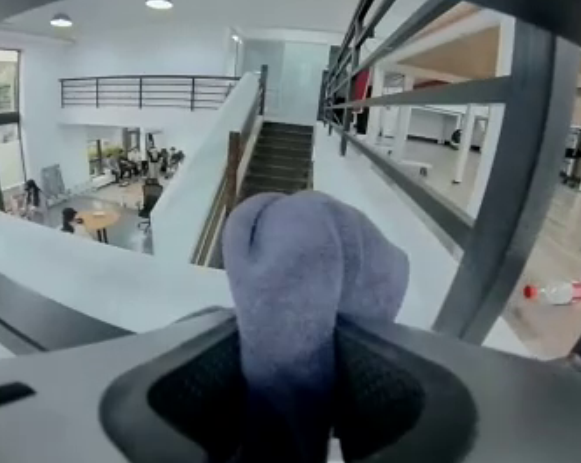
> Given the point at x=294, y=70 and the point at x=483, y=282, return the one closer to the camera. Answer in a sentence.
The point at x=483, y=282 is closer.
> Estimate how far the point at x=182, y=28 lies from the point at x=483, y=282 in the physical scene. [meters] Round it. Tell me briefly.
About 8.0 metres.
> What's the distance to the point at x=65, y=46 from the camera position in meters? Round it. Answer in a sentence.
The depth is 5.5 metres.
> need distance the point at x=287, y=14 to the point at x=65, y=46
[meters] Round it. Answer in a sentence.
The distance is about 7.2 metres.
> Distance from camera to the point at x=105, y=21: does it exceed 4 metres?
yep
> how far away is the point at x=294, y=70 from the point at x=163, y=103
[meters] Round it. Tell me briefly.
Around 4.0 metres, point to point.
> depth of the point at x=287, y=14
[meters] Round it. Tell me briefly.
Roughly 5.1 metres from the viewpoint.
